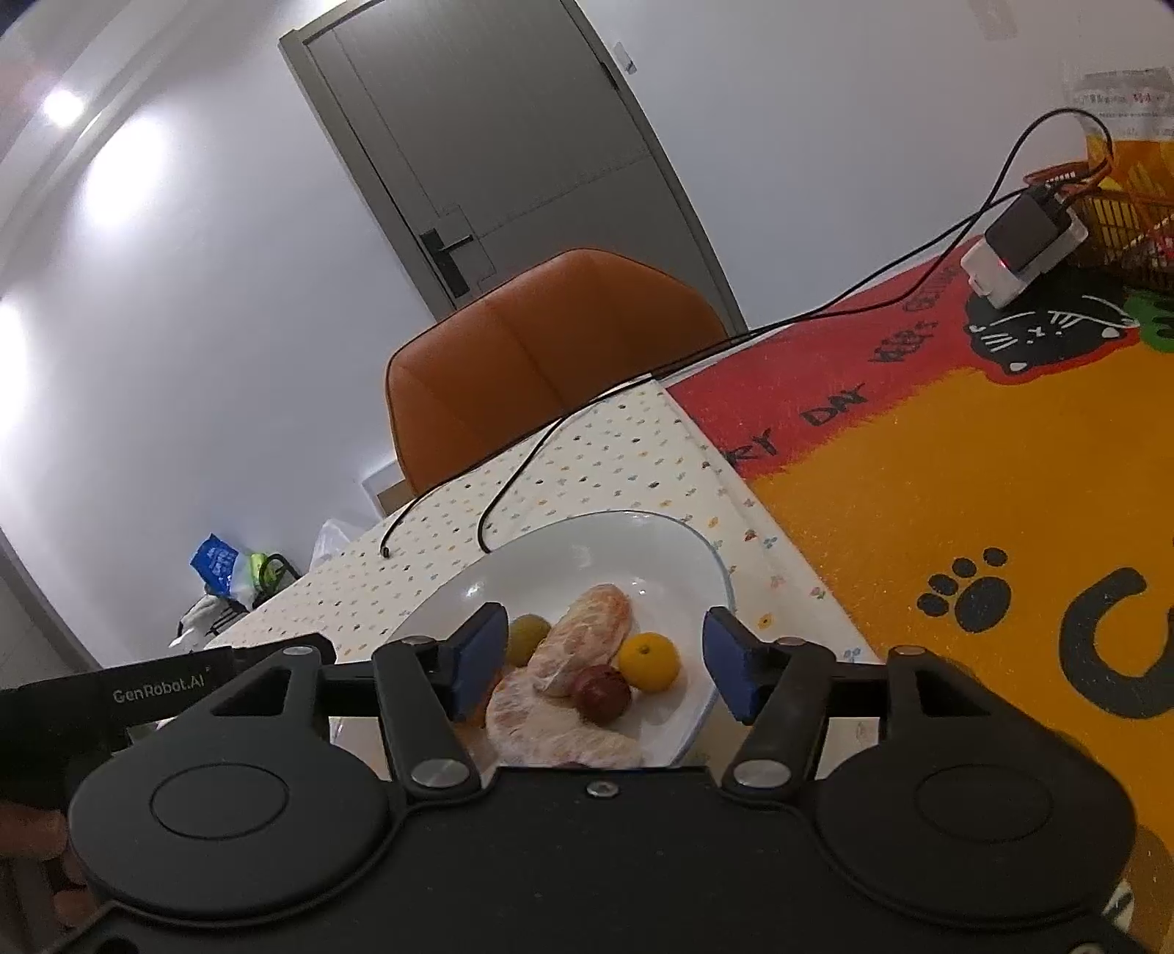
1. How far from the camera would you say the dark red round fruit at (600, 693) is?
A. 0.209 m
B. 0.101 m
A
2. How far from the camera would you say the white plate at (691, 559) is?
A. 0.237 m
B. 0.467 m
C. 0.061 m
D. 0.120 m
A
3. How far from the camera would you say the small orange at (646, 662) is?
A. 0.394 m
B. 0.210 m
B
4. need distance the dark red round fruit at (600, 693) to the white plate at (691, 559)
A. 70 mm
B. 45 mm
A
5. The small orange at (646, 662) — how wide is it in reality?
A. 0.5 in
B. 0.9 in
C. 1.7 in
B
